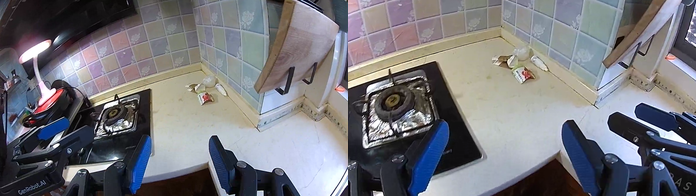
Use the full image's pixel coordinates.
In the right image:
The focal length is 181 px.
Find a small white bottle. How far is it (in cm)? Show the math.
Pixel: (539, 63)
Edges: (531, 56), (548, 71)
Size in the image = sqrt((548 - 531)^2 + (71 - 56)^2) = 23 px
True size ≈ 8.2 cm
Distance = focal length * true size / size in the image = 181 * 8.2 / 23 = 64.5 cm
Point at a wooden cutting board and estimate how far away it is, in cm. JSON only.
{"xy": [643, 33], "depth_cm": 29.2}
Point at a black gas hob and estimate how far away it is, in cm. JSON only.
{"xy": [405, 110], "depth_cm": 39.8}
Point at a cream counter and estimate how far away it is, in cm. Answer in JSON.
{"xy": [525, 116], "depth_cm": 45.3}
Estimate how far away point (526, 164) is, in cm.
34.2
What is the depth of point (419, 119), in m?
0.401
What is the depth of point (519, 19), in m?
0.690
